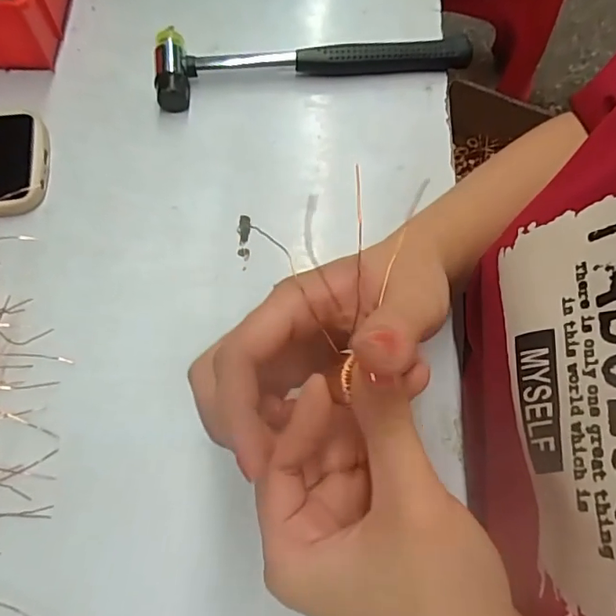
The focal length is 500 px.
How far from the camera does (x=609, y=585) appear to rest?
0.539ft

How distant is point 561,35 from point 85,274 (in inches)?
61.18

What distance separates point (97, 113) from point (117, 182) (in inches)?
2.62

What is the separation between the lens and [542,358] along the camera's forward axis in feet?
0.689

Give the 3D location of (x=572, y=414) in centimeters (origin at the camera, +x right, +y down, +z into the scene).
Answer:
(10.1, 4.1, 19.3)

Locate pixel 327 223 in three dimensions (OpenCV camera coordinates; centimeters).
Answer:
(1.4, -5.8, 34.5)

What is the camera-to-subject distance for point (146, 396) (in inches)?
12.60

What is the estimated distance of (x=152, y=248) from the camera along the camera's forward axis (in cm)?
34.0

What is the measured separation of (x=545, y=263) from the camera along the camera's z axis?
22.6 cm

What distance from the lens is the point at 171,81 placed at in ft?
1.185

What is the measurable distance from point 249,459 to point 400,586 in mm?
64

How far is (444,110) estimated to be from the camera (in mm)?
383

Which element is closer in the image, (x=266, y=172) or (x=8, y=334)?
(x=8, y=334)

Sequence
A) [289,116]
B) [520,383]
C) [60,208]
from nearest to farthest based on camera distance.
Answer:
1. [520,383]
2. [60,208]
3. [289,116]

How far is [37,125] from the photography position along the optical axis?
0.365 m

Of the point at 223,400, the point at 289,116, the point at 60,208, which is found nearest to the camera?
the point at 223,400

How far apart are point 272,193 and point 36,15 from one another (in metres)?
0.222

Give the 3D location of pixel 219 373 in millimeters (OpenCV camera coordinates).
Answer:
(-34, 25, 191)

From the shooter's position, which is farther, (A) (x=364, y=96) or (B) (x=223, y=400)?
(A) (x=364, y=96)

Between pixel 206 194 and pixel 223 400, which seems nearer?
pixel 223 400

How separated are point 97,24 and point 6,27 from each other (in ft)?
0.273

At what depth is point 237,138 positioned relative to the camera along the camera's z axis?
0.376m

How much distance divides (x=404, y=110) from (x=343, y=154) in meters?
0.066
